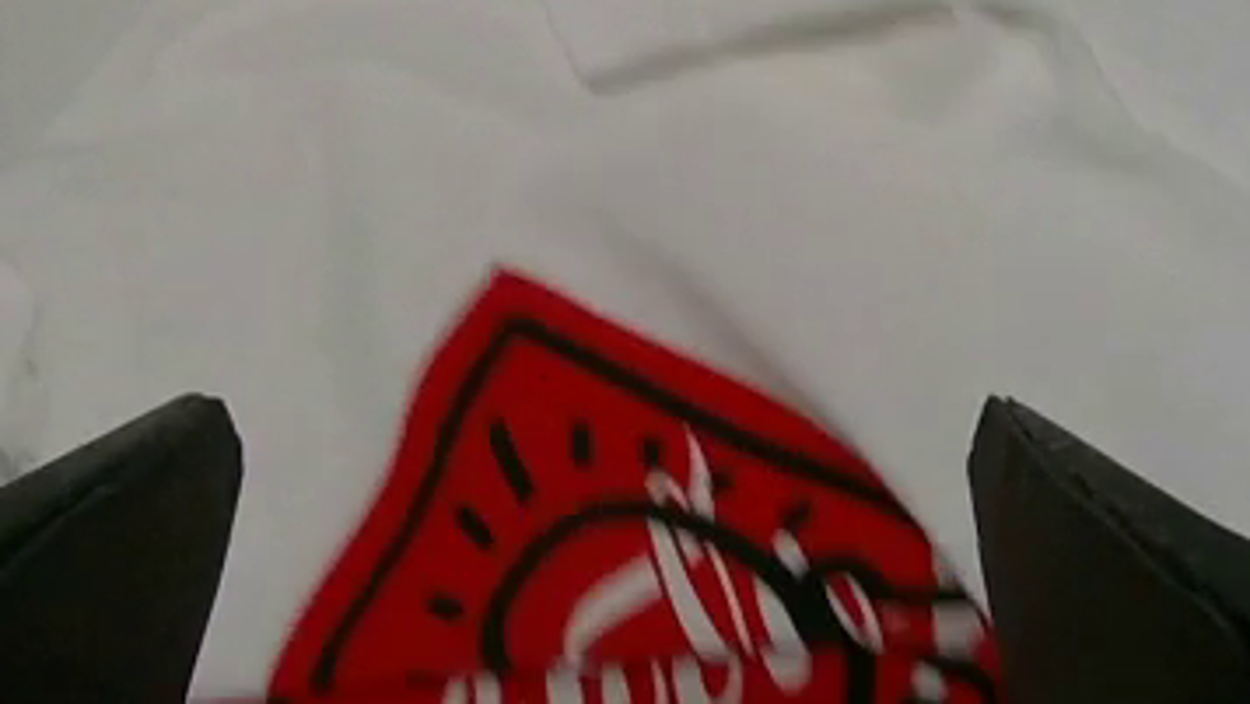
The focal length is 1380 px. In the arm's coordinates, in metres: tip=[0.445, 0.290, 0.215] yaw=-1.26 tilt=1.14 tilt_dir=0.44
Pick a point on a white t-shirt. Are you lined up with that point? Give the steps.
White t-shirt: at (582, 26)
Spot straight below the gripper: (850, 532)
Error right in the image ≈ -0.071 m
Error up in the image ≈ 0.138 m
Image right, in the arm's axes = (cos(yaw), sin(yaw)) = (cos(-1.26), sin(-1.26)) = (0.306, -0.952)
Image up, in the arm's axes = (-sin(yaw), cos(yaw)) = (0.952, 0.306)
Move = error right × image right + error up × image up = -0.071 × (0.306, -0.952) + 0.138 × (0.952, 0.306) = (0.110, 0.110) m
Target = tip + move = (0.445, 0.290) + (0.110, 0.110) = (0.555, 0.400) m
Length of the move = √(0.110² + 0.110²) = 0.156 m
Lined up (within 0.02 m)? 0.156 ≥ 0.02, so no
